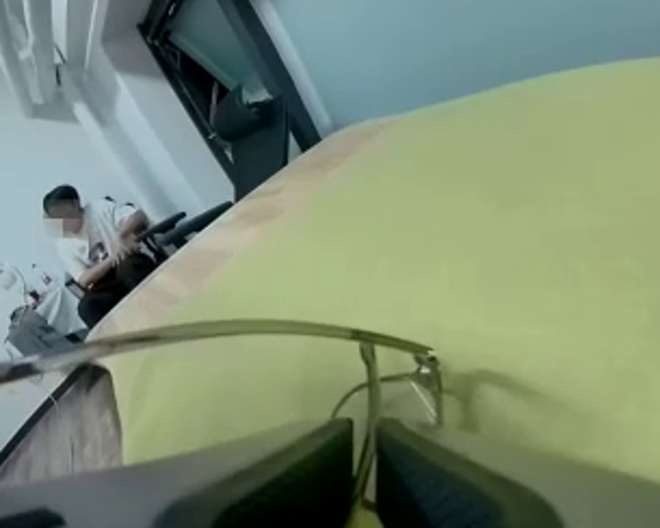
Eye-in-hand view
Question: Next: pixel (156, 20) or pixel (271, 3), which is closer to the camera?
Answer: Pixel (271, 3).

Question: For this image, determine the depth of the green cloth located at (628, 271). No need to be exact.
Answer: 130 mm.

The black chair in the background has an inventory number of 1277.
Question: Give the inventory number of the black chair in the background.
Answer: 1277

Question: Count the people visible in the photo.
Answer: One person

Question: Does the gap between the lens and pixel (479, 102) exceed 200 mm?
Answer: Yes.

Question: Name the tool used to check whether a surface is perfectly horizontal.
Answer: A spirit level

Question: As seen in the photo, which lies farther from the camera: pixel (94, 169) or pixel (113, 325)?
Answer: Pixel (94, 169).

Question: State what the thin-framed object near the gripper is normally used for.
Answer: Helping someone see clearly

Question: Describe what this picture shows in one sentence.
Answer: A dark two-jawed gripper is at a pair of thin-framed glasses on a yellow-green surface, with a person in a white shirt seated in the background.

